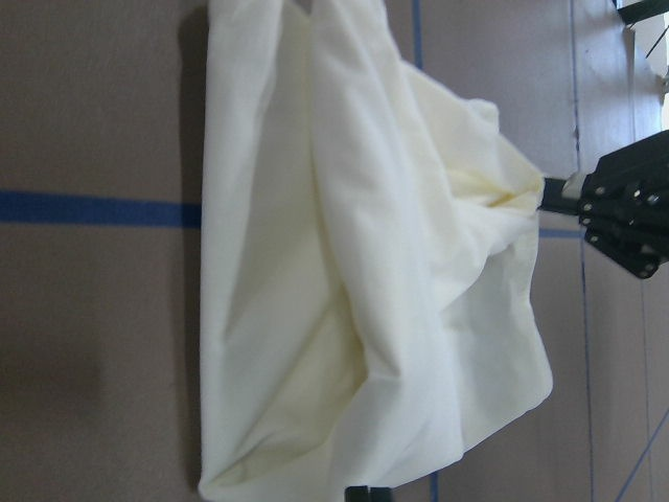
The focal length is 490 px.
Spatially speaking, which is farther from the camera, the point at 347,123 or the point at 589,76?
the point at 589,76

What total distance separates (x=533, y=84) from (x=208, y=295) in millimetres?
464

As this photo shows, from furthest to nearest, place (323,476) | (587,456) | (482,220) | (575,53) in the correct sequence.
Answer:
(575,53) > (587,456) > (482,220) > (323,476)

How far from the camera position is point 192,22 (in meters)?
0.206

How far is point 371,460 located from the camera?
195mm

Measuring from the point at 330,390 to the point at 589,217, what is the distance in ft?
0.834

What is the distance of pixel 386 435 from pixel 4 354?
13.8cm

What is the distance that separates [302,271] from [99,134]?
0.102 m

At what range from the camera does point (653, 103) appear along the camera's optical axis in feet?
3.718

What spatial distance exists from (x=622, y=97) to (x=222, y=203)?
2.974 feet

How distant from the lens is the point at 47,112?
0.534 feet

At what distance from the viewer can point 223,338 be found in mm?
205

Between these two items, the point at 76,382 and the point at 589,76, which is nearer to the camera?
the point at 76,382

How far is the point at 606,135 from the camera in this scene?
0.768 meters

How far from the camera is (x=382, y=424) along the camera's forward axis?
19.6cm

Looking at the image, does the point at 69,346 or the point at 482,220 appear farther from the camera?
the point at 482,220

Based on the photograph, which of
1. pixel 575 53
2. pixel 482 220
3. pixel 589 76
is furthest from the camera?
pixel 589 76

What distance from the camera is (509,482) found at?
0.429 m

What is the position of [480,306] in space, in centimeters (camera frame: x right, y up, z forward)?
(11.8, -4.3, 39.5)

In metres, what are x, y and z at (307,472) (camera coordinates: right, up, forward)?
(-0.012, -0.100, 0.222)

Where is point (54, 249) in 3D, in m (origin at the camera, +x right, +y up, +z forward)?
(-0.094, 0.001, 0.163)

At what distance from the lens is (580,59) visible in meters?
0.670

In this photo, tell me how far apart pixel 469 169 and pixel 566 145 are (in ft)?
1.155
